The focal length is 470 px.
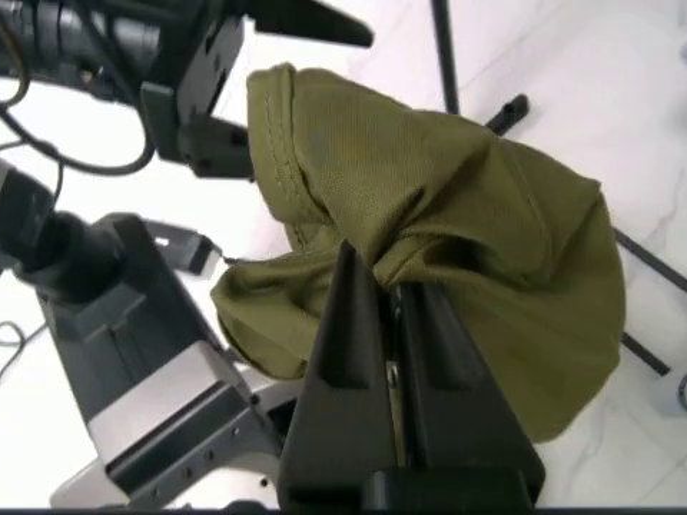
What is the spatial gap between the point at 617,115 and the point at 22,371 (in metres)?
1.500

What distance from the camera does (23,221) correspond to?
1.304 feet

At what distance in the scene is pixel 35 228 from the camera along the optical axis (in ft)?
1.338

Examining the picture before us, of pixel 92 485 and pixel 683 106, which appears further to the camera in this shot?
pixel 683 106

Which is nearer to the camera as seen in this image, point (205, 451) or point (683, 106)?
point (205, 451)

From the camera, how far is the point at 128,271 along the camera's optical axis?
0.508 m

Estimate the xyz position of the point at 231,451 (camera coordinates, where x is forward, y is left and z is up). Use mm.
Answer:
(443, 109, -188)

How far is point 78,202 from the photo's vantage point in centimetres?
129.0

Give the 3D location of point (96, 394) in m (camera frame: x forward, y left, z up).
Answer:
(0.464, 0.252, -0.139)

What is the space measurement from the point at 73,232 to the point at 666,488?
89.4cm

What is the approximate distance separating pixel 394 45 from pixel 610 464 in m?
1.044

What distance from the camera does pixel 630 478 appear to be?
723mm

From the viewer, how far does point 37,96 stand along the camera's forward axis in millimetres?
1521

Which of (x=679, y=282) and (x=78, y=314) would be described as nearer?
(x=78, y=314)

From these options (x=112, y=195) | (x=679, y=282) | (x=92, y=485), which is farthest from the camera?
(x=112, y=195)

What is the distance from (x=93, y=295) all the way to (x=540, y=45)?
1.075m

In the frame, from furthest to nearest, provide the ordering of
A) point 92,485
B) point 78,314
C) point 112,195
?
point 112,195 → point 92,485 → point 78,314

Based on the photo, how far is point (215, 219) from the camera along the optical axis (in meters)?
1.146

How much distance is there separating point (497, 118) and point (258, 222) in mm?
591

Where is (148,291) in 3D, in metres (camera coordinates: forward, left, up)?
(0.500, 0.213, -0.037)

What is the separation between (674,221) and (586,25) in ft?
1.707

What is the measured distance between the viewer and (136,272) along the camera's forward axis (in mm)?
508

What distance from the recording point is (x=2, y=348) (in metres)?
1.172
